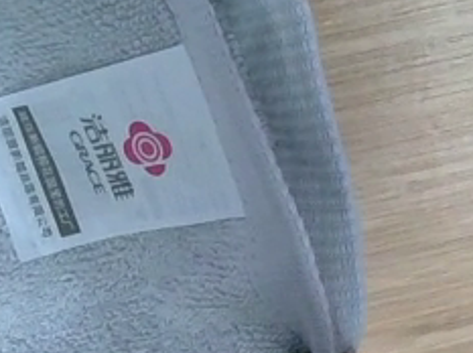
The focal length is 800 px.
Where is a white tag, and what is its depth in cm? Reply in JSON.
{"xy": [98, 155], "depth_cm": 16.0}
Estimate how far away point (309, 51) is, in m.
0.15
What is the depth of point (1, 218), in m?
0.17
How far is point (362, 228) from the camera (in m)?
0.18
